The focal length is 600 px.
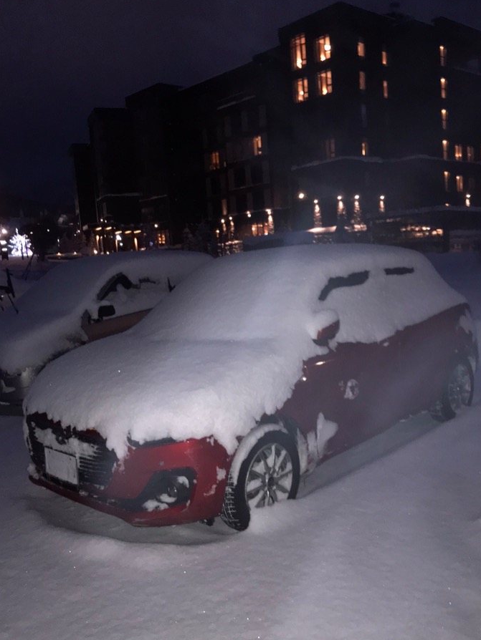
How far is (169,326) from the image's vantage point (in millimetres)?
4839

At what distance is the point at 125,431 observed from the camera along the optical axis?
3456mm

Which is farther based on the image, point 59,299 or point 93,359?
point 59,299

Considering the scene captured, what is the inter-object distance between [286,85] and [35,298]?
4352 centimetres

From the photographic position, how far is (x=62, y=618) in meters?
3.04

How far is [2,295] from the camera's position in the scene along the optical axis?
1095 cm

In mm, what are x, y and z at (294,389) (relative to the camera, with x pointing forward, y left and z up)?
(4004, -361, -469)

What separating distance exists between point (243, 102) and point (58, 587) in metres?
53.8

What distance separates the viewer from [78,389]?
3.99m

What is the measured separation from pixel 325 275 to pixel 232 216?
5172 centimetres

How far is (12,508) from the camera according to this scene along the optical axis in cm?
433

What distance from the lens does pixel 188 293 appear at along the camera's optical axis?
17.1ft

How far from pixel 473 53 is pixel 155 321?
55.5 m

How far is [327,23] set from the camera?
41986 millimetres

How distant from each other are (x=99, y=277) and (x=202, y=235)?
44.1 m

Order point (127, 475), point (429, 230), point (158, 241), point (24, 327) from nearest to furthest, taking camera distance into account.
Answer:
point (127, 475), point (24, 327), point (429, 230), point (158, 241)

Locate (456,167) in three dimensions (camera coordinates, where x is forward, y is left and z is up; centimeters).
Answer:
(4923, -1783, 1254)

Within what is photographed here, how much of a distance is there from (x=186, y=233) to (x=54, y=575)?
51842mm

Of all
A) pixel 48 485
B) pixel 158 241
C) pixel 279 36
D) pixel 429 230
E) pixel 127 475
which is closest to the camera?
pixel 127 475

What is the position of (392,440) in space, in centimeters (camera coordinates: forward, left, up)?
(534, -136, -108)

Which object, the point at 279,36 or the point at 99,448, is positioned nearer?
the point at 99,448

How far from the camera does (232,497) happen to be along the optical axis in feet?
11.8

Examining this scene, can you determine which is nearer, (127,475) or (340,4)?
(127,475)
